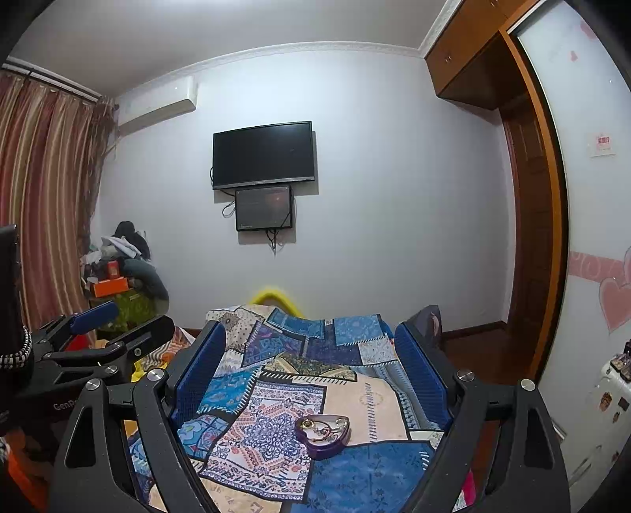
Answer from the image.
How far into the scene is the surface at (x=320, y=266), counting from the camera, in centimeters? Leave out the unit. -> 171.3
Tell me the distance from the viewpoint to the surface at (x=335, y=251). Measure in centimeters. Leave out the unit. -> 169.3
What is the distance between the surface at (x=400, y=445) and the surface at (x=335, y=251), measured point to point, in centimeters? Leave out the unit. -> 143.7
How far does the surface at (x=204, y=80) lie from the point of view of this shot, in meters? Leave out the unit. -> 1.544
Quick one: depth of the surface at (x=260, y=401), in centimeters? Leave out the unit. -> 48.2
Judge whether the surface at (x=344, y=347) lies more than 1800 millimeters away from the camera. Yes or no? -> No.
